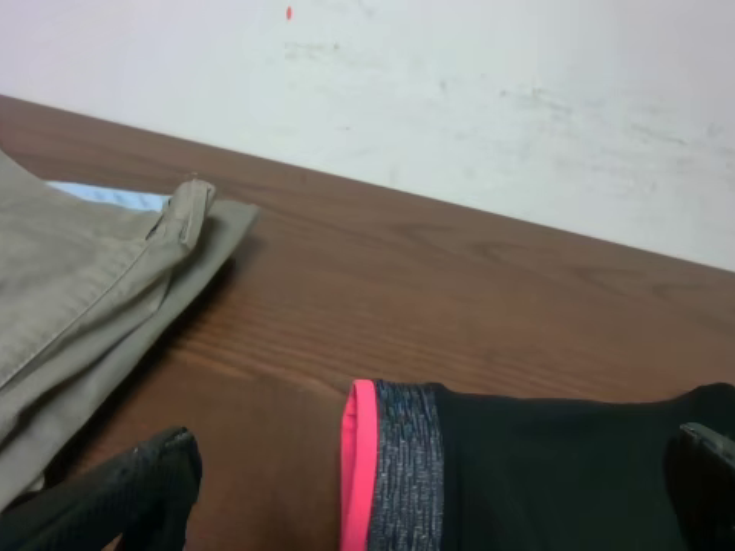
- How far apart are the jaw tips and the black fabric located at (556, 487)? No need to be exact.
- It measures 0.23 m.
